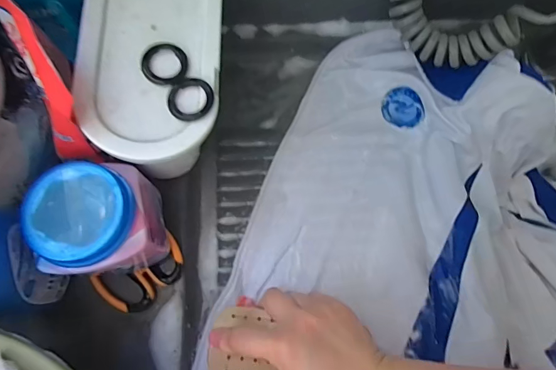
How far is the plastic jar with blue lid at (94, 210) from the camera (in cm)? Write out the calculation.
Edges: (20, 217), (163, 217)
Actual size ≈ 12.5 cm
Size in the image = 163 - 20 = 143 px
Focal length ≈ 390 px
Distance from the camera = focal length * actual size / size in the image = 390 * 12.5 / 143 = 34.1 cm
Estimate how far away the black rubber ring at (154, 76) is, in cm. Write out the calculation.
Edges: (140, 64), (188, 64)
Actual size ≈ 3.6 cm
Size in the image = 188 - 140 = 48 px
Distance from the camera = focal length * actual size / size in the image = 390 * 3.6 / 48 = 29.2 cm
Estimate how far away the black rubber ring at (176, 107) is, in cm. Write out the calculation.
Edges: (167, 99), (214, 99)
Actual size ≈ 3.5 cm
Size in the image = 214 - 167 = 47 px
Distance from the camera = focal length * actual size / size in the image = 390 * 3.5 / 47 = 29.0 cm
